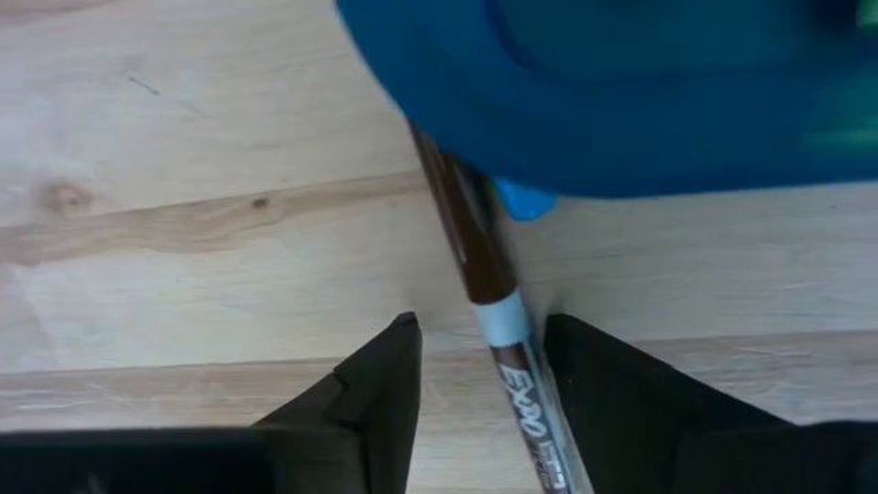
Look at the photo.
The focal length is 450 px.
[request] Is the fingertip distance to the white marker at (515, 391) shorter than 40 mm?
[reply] yes
